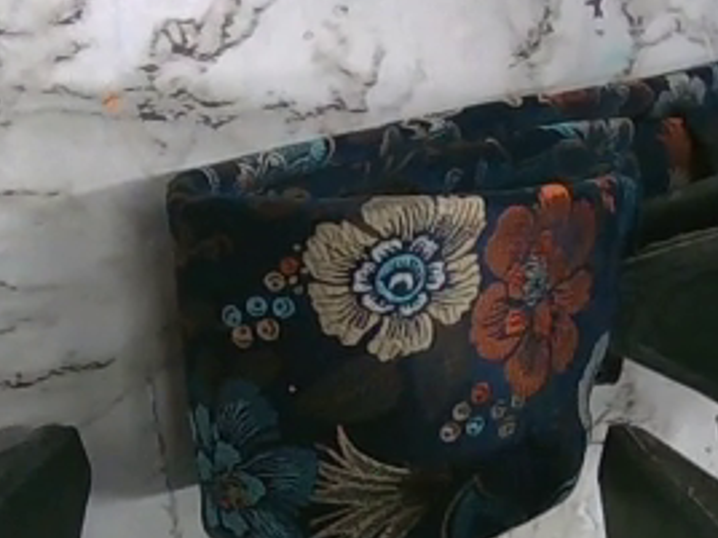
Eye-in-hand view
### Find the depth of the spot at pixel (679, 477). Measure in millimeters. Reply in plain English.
Roughly 119 mm.

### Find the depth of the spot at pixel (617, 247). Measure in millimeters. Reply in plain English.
Roughly 164 mm.

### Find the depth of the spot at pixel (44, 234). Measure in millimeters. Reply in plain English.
Roughly 148 mm.

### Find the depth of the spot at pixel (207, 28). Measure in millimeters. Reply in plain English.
Roughly 163 mm.

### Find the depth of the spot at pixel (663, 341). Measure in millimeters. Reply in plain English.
Roughly 194 mm.

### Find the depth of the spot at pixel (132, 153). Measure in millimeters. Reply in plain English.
Roughly 156 mm.

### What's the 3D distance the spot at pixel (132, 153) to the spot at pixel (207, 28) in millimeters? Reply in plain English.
Estimated: 23 mm.

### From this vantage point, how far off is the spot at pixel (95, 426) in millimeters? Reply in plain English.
Roughly 156 mm from the viewpoint.

